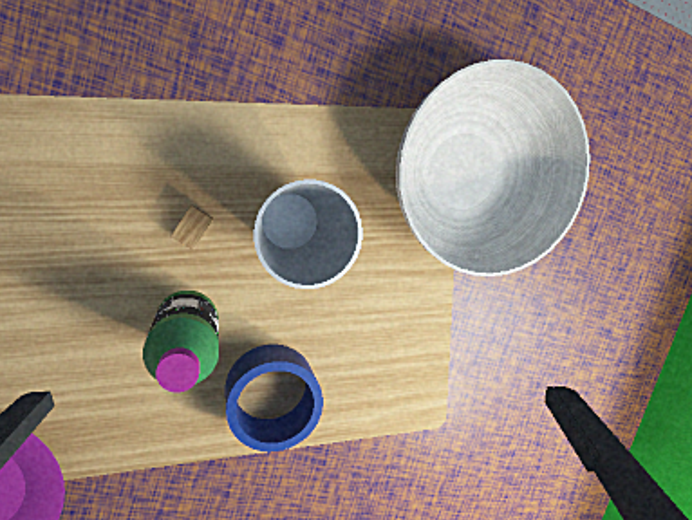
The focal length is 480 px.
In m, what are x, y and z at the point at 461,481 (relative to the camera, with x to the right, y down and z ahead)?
(0.144, 0.276, 0.598)

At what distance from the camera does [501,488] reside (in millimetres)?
617

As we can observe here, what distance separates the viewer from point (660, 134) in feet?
1.90

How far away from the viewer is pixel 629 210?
588 millimetres

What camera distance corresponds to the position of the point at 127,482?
48.7 centimetres

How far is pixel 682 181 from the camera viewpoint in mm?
601

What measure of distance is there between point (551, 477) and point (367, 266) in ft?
1.29

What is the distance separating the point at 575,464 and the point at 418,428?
24.4 cm

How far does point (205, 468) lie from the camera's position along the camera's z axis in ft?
1.66

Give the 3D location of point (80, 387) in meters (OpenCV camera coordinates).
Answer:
(-0.257, 0.123, 0.458)

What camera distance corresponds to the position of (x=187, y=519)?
0.51 meters

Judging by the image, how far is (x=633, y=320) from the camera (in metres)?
0.62
